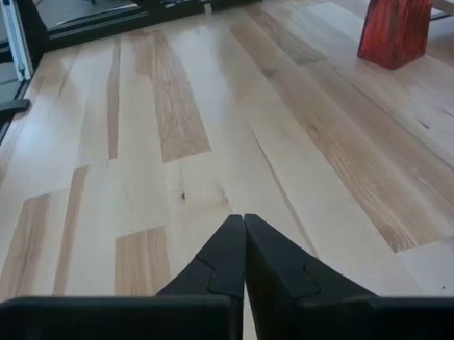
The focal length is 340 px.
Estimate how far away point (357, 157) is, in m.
0.274
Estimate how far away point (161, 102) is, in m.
0.398
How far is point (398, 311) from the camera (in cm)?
3.5
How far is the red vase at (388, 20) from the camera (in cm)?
34.5
